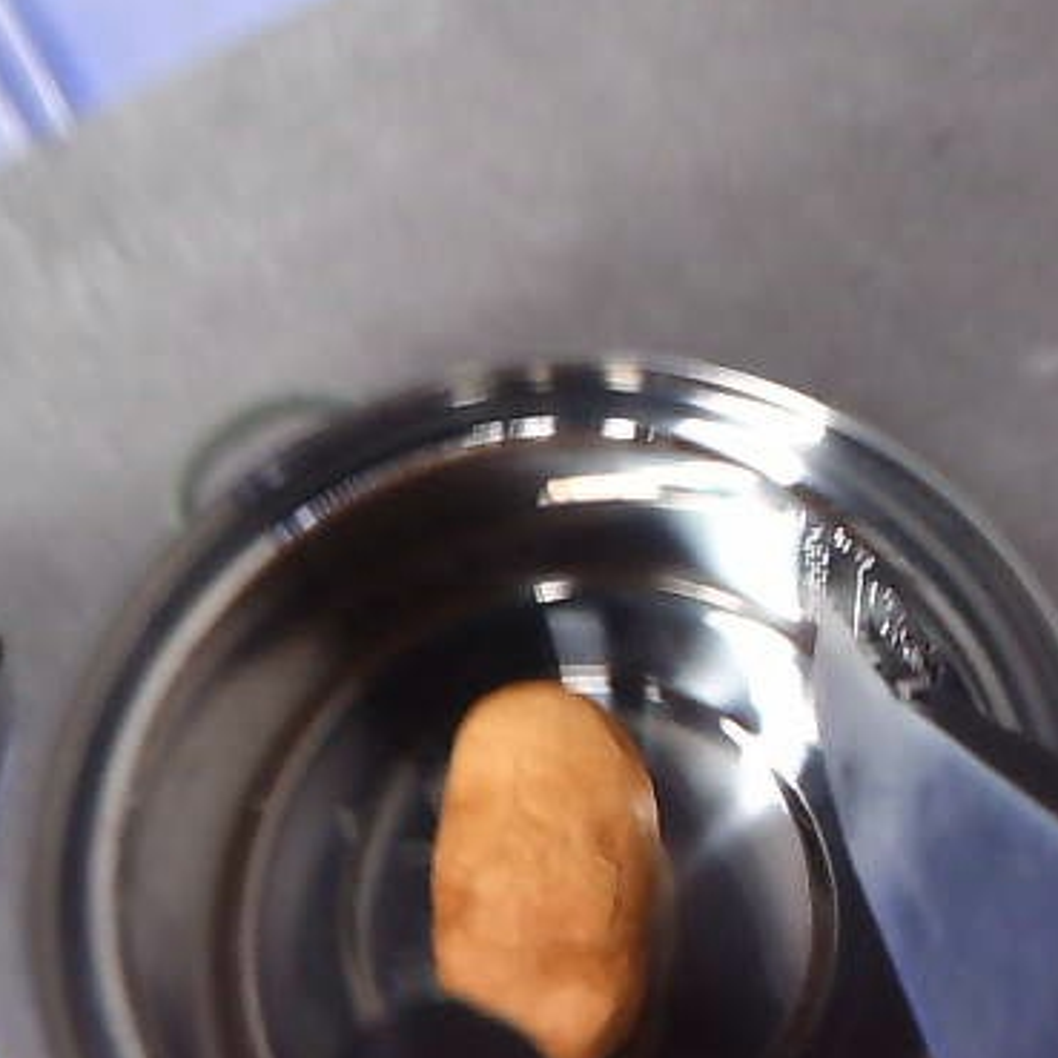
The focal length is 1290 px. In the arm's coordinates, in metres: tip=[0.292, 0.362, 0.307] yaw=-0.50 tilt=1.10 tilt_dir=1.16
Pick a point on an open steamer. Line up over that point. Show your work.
Open steamer: at (348, 726)
Going straight down, the gripper lands at: (525, 1006)
Gap right in the image ≈ -0.059 m
Gap up in the image ≈ 0.118 m
Image right, in the arm's axes = (cos(yaw), sin(yaw)) = (cos(-0.50), sin(-0.50)) = (0.878, -0.479)
Image up, in the arm's axes = (-sin(yaw), cos(yaw)) = (0.479, 0.878)
Move = gap right · image right + gap up · image up = -0.059 · (0.878, -0.479) + 0.118 · (0.479, 0.878) = (0.005, 0.132) m
New position = tip + move = (0.292, 0.362) + (0.005, 0.132) = (0.297, 0.494) m
Distance to move = √(0.005² + 0.132²) = 0.132 m
Lined up already (within 0.02 m)? 0.132 ≥ 0.02, so no
